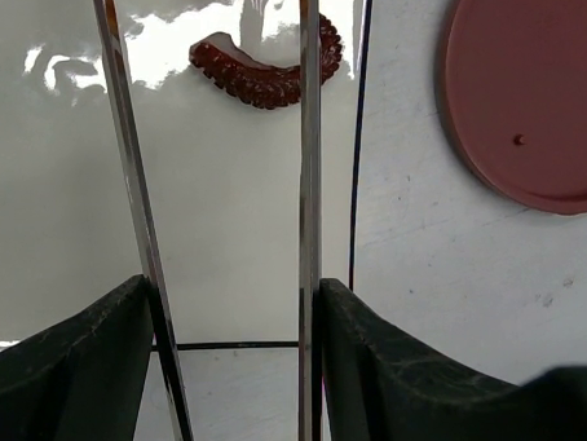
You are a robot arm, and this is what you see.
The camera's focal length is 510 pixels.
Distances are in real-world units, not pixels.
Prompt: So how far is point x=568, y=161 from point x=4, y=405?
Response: 11.1 inches

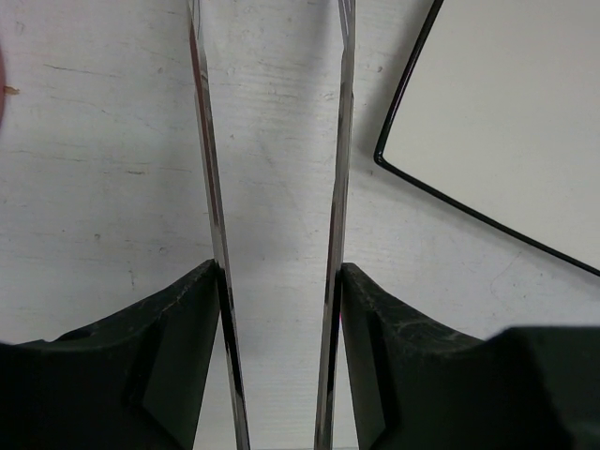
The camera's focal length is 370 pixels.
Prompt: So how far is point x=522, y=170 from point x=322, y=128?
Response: 4.7 inches

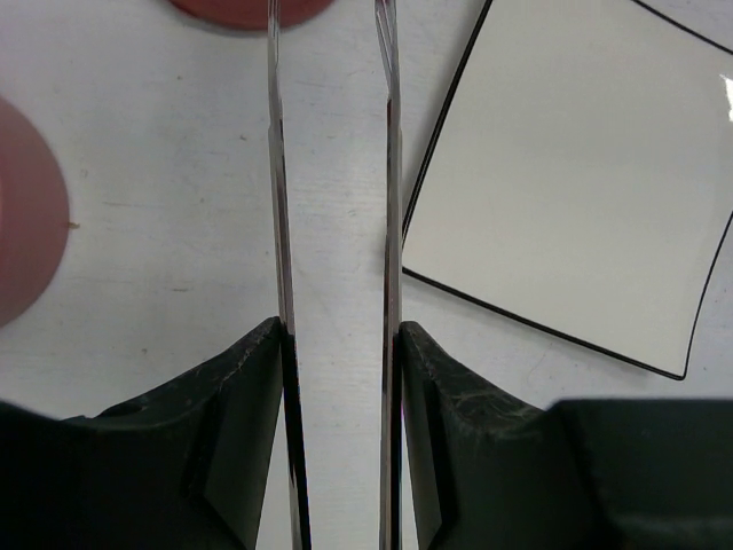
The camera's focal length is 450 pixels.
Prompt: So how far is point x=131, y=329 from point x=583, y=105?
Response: 12.3 inches

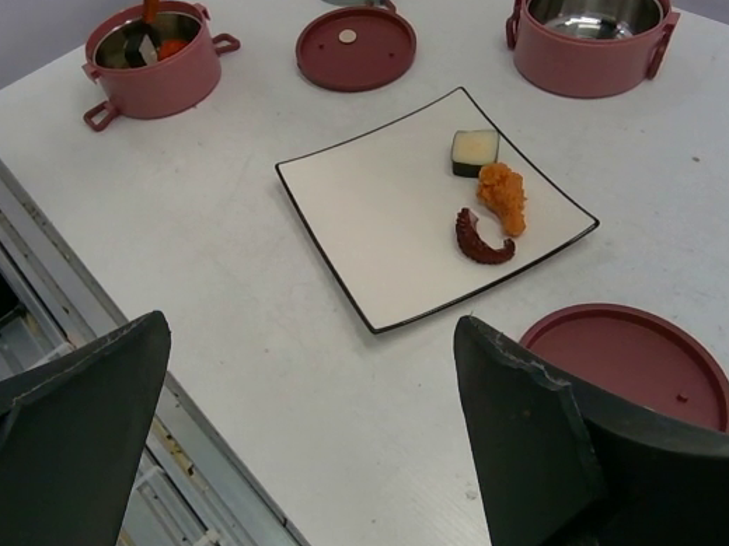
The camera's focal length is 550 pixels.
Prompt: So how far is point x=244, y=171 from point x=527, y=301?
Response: 12.2 inches

